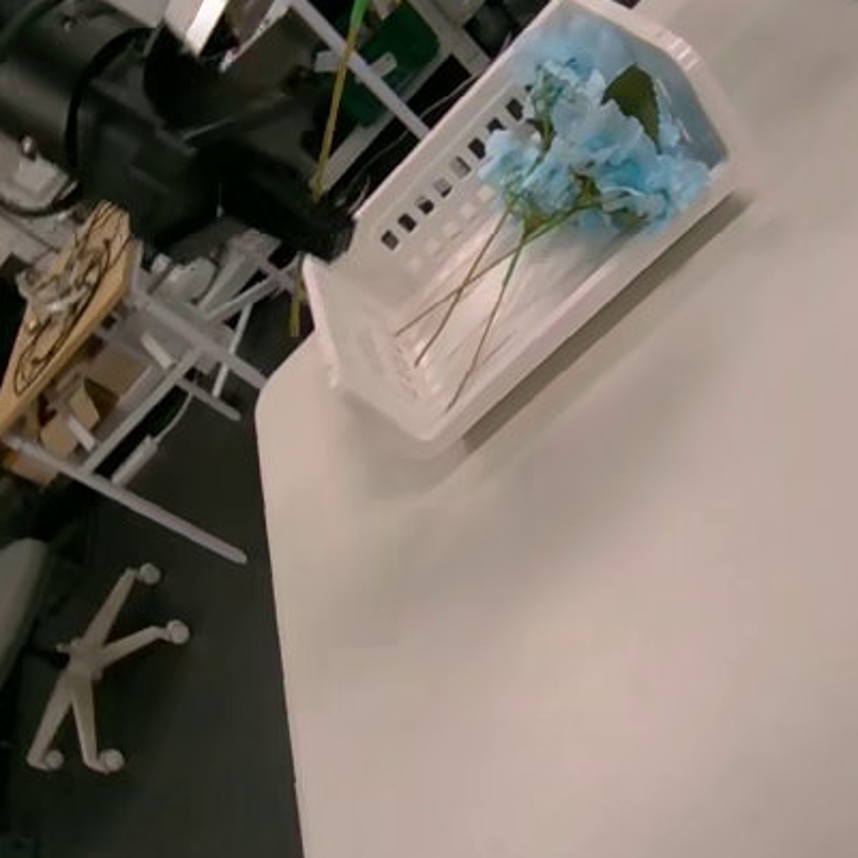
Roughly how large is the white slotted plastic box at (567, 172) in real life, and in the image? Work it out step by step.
Real size: about 35.3 cm
Opposite edges: (357, 400), (685, 45)
Apparent size = sqrt((685 - 357)^2 + (400 - 45)^2) = 483 px
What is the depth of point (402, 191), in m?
0.823
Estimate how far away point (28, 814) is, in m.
2.550
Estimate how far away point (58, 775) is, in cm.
253.4
